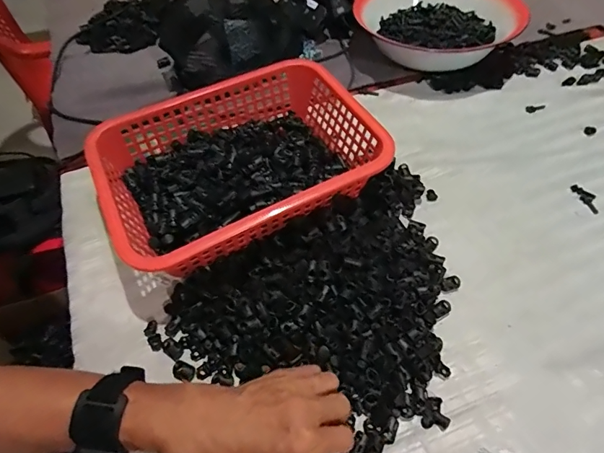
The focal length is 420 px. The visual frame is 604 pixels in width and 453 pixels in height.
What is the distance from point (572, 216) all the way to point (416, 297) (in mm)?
239

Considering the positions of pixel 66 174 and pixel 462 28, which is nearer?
pixel 66 174

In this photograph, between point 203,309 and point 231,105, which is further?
point 231,105

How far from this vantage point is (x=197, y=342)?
410 millimetres

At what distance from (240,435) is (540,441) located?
25.8 cm

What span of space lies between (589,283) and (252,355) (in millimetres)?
363

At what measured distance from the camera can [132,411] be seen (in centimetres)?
30.2

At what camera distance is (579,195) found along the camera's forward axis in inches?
20.83

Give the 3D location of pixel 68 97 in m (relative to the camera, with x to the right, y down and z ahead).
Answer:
(-0.343, -0.190, 0.616)

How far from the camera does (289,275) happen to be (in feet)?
1.388

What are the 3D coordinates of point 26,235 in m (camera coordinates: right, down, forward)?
(-0.458, 0.015, 0.695)

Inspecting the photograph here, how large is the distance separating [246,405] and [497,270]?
0.317 metres

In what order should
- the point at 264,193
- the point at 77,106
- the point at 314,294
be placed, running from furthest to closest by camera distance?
the point at 77,106, the point at 264,193, the point at 314,294

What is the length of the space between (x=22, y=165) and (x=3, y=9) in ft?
1.453

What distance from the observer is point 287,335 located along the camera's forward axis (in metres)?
0.406

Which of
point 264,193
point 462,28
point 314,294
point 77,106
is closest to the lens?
point 314,294

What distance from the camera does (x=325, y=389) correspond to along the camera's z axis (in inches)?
12.99

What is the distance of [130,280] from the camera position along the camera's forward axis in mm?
453

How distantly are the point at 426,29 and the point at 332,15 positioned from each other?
0.508 ft

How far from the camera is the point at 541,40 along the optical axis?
2.333 ft

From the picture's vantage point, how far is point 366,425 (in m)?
0.371

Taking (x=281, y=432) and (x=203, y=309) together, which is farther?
(x=203, y=309)

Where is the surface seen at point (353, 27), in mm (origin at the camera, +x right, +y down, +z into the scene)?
(86, -336, 719)
